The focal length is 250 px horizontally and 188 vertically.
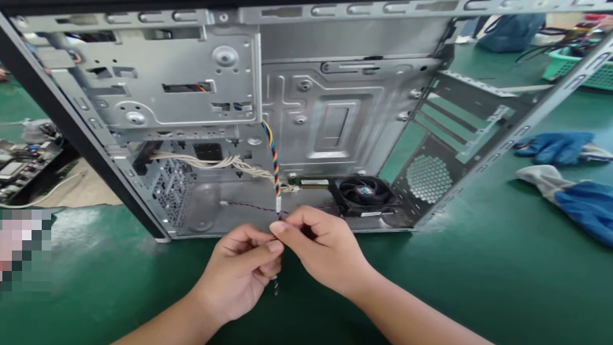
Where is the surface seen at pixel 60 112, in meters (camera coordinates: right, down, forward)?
(-0.183, -0.060, 0.149)

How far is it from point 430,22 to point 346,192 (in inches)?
11.64

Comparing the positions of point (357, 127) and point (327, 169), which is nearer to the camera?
point (357, 127)

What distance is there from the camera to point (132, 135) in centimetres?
21.2

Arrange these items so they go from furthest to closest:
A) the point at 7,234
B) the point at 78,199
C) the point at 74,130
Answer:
the point at 78,199 → the point at 7,234 → the point at 74,130

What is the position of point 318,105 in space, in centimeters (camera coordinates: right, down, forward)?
(1.4, -12.9, 36.9)

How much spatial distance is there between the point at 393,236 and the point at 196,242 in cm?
30.8

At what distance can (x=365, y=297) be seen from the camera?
25.0cm

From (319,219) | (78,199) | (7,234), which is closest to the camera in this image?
(319,219)

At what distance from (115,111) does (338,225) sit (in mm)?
245

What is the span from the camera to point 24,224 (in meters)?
0.33

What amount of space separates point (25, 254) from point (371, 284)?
0.54m

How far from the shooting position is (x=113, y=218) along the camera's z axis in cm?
37.9

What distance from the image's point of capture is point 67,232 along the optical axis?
344mm

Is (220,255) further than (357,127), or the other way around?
(357,127)

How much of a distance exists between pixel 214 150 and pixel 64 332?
36.2 cm

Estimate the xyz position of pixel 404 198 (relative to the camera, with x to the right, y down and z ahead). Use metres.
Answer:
(0.156, 0.055, 0.456)

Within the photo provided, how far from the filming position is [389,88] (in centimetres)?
36.3

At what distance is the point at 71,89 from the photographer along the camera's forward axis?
0.14 metres

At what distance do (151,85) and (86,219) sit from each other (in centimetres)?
40.1

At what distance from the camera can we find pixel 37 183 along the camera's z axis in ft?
1.41

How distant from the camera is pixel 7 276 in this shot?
31.5 centimetres
